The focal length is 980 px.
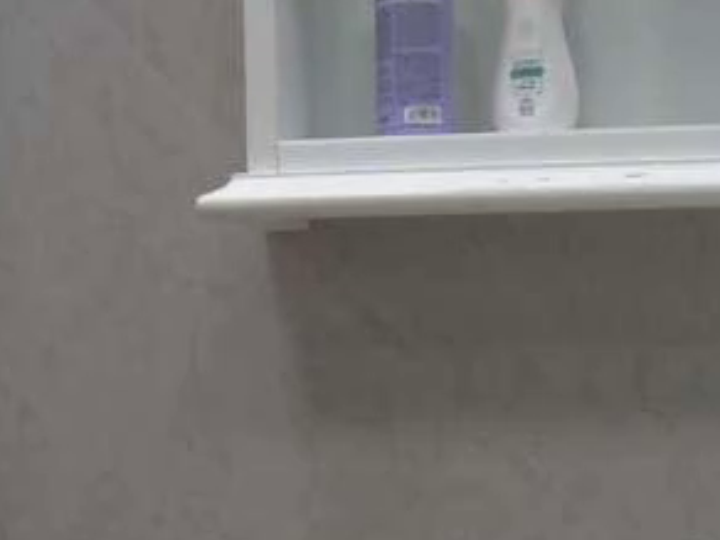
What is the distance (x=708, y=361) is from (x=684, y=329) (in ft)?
0.082

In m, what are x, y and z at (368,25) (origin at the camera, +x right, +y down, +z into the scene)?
(0.007, -0.157, 0.645)

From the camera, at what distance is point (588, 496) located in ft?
1.953

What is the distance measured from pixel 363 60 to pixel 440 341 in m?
0.190

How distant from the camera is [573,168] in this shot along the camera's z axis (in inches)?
20.63

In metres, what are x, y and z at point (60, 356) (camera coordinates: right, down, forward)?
(-0.198, 0.059, 0.654)

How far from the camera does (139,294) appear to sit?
2.123 ft

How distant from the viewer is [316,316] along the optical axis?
0.627m

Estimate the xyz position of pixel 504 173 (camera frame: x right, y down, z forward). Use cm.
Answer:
(7.9, -5.1, 52.7)

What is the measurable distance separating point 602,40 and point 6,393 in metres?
0.455

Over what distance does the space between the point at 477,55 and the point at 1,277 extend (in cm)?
34.7

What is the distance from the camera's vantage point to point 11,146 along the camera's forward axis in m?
0.666

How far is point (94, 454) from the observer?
0.648 m

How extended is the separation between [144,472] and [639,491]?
32.1 cm

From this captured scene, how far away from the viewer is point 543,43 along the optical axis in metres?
0.551

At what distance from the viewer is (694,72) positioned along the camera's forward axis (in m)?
0.613

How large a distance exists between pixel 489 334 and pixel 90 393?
26.7 cm

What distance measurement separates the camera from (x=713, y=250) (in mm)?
590
